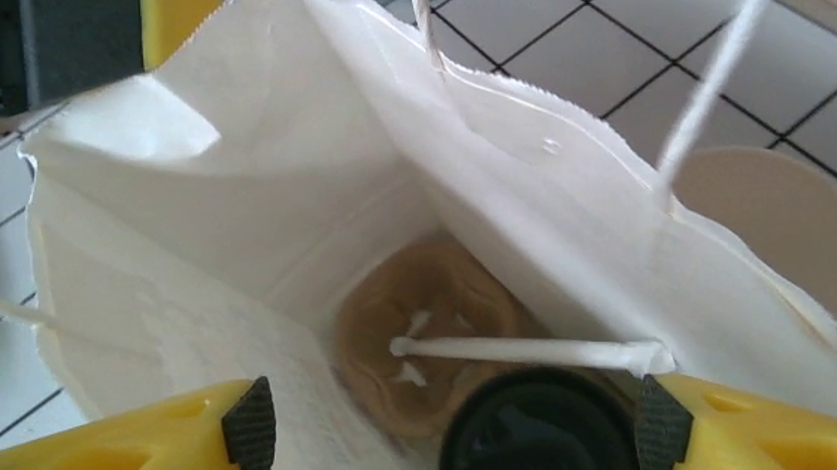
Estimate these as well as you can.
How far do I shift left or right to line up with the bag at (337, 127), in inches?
About 1.9 in to the left.

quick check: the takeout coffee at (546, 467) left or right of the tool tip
Right, that's it.

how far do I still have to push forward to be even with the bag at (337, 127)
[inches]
Approx. 6.8 in.

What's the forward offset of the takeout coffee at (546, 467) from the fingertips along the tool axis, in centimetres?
The takeout coffee at (546, 467): 9.3 cm.

